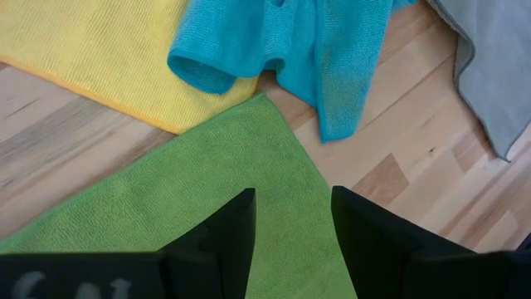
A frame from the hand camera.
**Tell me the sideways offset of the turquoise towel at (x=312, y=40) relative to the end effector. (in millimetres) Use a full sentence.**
Lining my fingers up with the turquoise towel at (x=312, y=40) takes a sideways move of 31 millimetres to the right.

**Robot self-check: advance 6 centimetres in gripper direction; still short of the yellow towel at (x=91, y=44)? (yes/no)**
yes

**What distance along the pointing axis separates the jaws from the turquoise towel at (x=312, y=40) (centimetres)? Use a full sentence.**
Along where the gripper points, the separation between its tips and the turquoise towel at (x=312, y=40) is 17.6 centimetres.

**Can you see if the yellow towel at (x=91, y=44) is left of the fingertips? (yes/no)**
yes

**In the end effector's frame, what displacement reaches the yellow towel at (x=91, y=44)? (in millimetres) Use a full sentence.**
It's 155 millimetres to the left, 64 millimetres up and 138 millimetres forward.

